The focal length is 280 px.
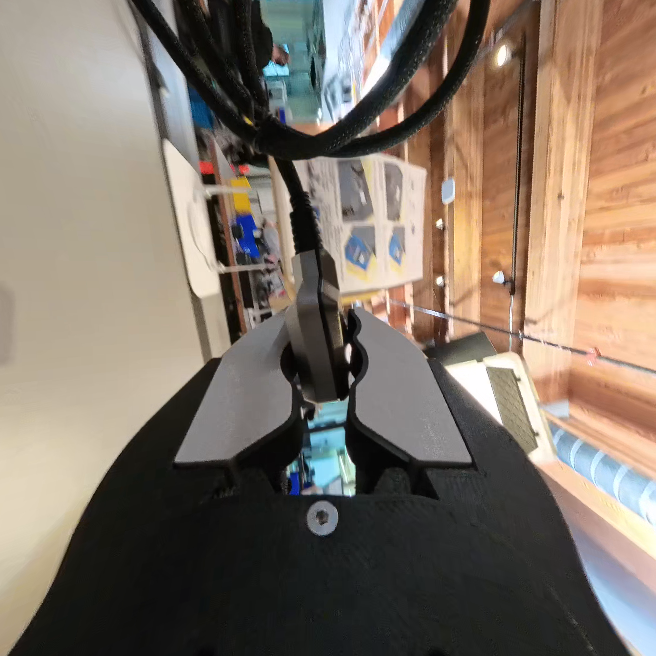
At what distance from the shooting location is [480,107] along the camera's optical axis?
3.153 m

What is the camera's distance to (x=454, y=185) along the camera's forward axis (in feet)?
10.657

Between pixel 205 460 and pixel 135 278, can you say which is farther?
pixel 135 278

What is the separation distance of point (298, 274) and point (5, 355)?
168 mm

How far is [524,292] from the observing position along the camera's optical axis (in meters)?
2.922

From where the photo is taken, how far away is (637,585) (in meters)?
1.693

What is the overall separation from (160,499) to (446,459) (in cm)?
6.2

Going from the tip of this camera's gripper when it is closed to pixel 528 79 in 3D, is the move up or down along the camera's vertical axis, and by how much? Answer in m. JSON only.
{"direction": "up", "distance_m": 2.341}

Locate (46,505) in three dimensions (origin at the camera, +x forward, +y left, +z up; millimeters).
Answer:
(158, 161, -102)

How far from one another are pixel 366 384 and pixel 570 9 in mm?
3370

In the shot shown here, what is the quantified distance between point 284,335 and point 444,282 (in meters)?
4.577

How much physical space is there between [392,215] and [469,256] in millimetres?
3347

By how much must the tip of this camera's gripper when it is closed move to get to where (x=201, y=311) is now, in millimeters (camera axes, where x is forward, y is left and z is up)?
(313, 209, 20)

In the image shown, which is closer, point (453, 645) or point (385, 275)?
point (453, 645)

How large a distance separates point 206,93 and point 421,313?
5046 mm

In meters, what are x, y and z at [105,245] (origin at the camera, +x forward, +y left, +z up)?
(0.238, 0.192, 0.072)

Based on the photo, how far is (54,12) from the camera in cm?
21.1

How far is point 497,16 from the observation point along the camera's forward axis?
2843mm

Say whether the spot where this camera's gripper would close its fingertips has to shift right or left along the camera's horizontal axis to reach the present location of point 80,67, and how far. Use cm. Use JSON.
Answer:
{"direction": "left", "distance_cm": 20.8}

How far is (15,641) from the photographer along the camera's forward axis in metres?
0.134

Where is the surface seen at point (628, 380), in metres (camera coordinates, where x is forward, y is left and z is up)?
(2.095, -2.290, -0.397)

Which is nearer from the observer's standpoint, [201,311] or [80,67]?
[80,67]

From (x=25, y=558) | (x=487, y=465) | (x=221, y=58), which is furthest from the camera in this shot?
(x=25, y=558)

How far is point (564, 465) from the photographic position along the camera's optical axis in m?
2.158

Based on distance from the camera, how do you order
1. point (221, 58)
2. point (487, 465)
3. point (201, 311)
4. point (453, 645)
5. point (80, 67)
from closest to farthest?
point (453, 645) → point (487, 465) → point (221, 58) → point (80, 67) → point (201, 311)

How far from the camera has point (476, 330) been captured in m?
3.606

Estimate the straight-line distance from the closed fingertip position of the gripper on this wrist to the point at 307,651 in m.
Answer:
0.120
